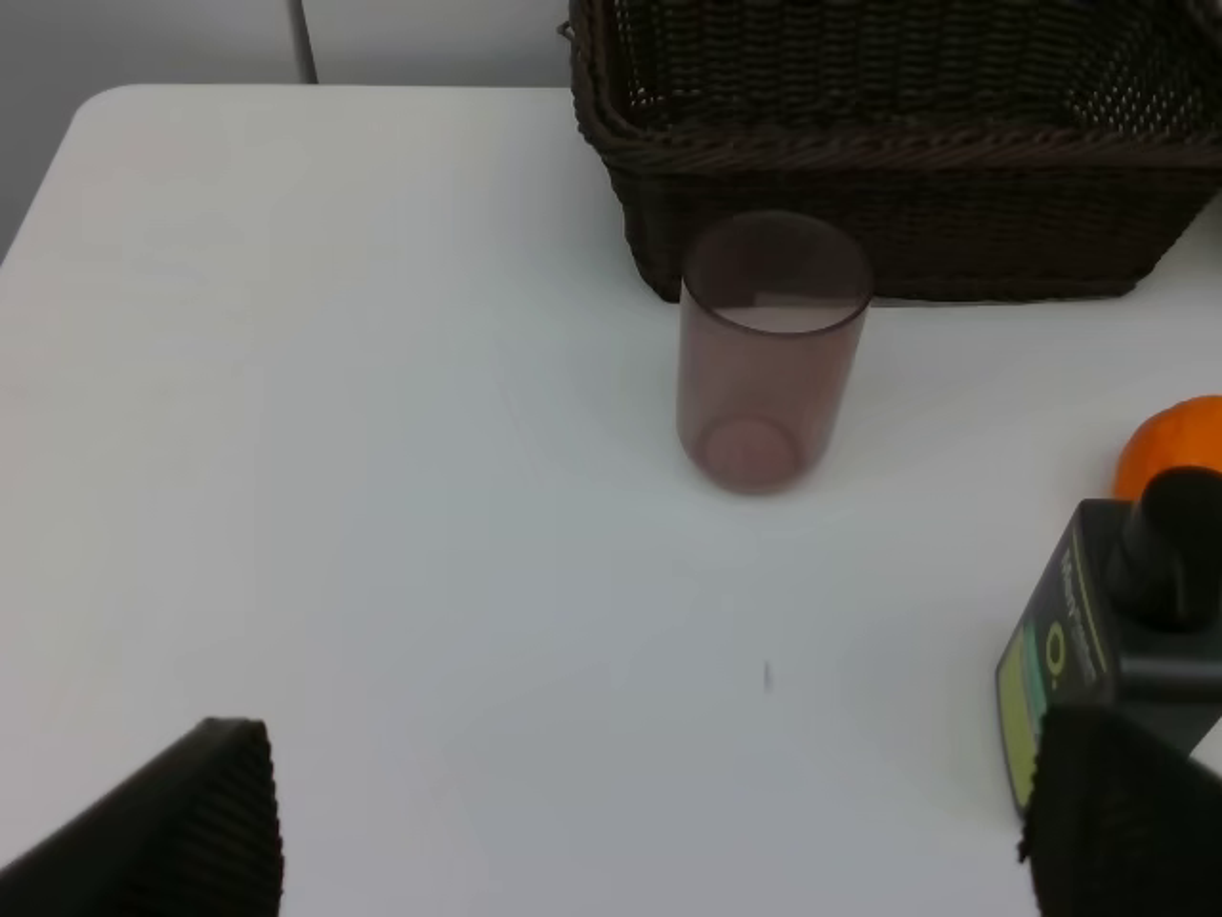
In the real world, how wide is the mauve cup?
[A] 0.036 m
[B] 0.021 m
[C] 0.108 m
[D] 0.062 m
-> [D] 0.062 m
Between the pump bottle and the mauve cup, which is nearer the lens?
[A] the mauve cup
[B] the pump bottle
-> [B] the pump bottle
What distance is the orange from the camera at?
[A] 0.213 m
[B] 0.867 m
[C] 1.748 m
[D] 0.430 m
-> [D] 0.430 m
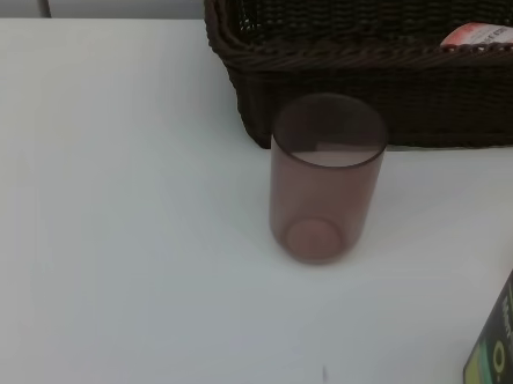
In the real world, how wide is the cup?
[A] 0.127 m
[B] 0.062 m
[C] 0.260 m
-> [B] 0.062 m
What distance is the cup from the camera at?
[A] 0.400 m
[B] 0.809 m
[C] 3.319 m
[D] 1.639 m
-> [A] 0.400 m
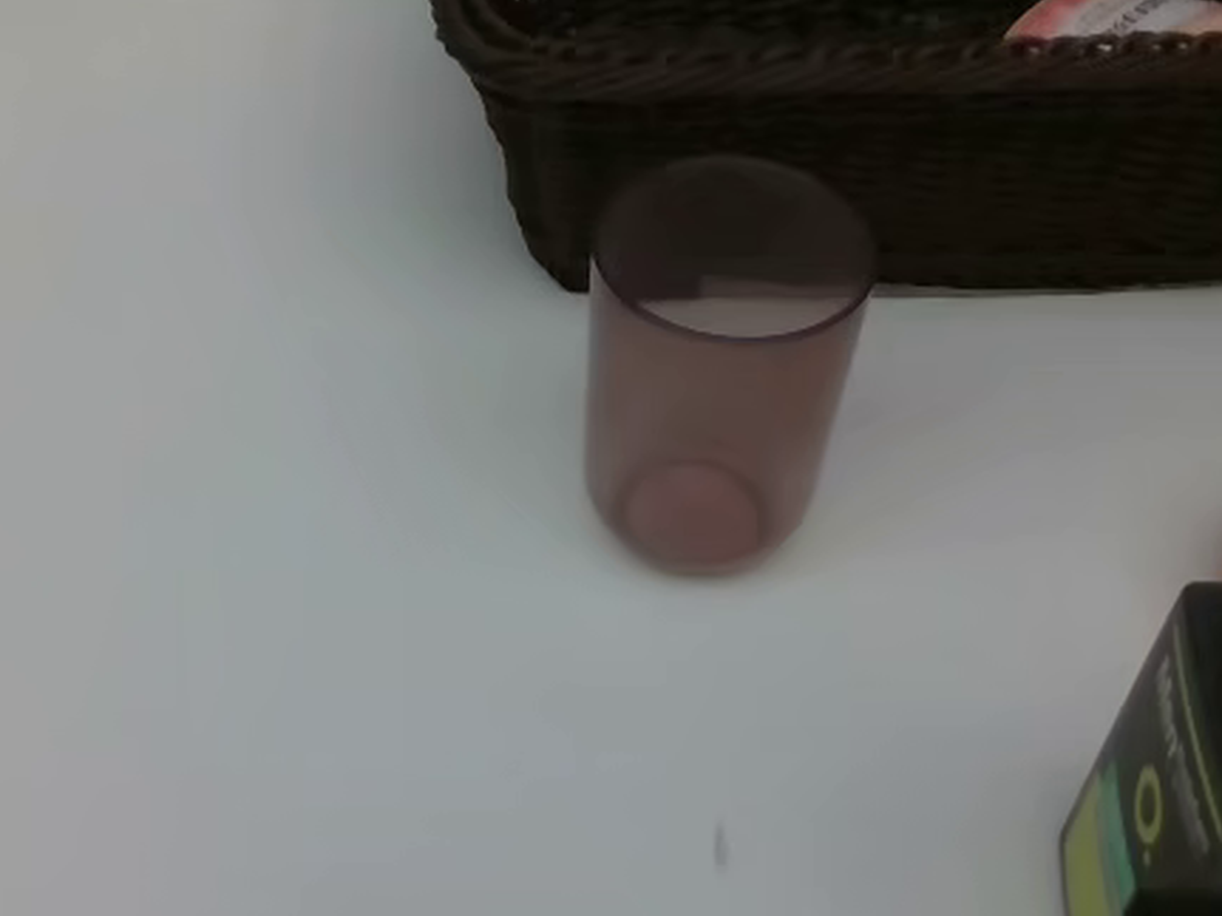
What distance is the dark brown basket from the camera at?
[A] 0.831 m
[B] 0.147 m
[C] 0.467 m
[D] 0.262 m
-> [C] 0.467 m
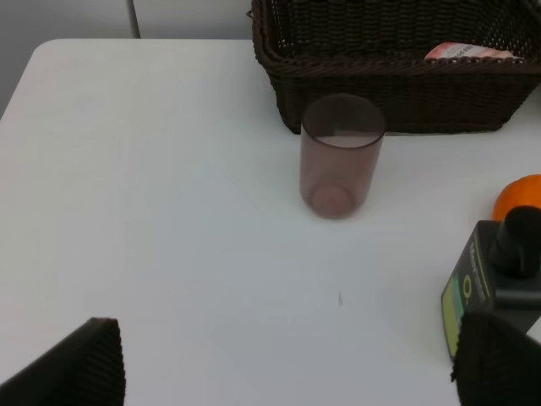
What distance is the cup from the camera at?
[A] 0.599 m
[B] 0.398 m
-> [B] 0.398 m
